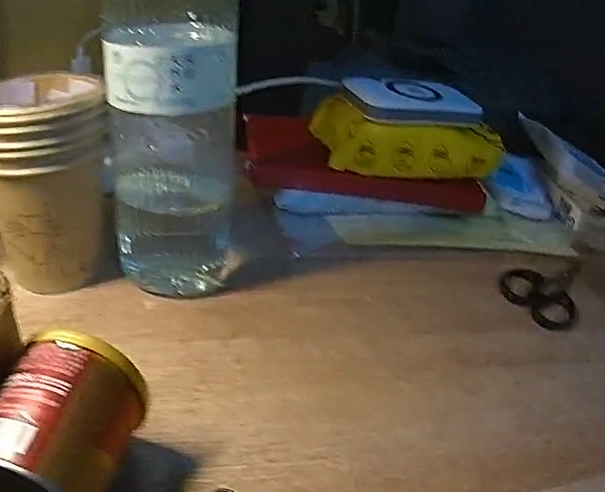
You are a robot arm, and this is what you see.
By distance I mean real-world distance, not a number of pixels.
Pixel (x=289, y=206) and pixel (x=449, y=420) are 7.6 in apart.
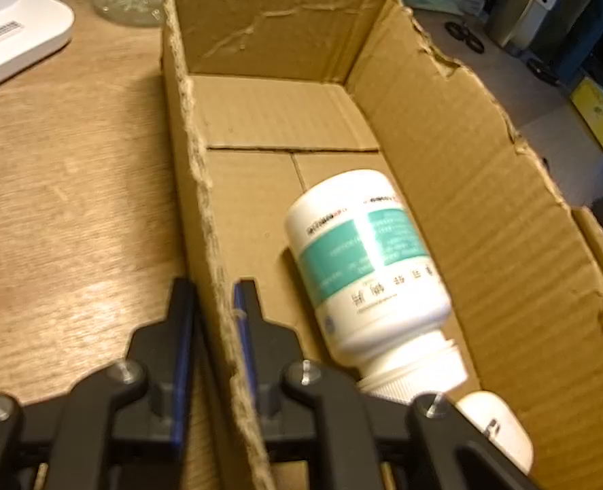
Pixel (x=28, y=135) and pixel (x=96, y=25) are 4.0 in apart.
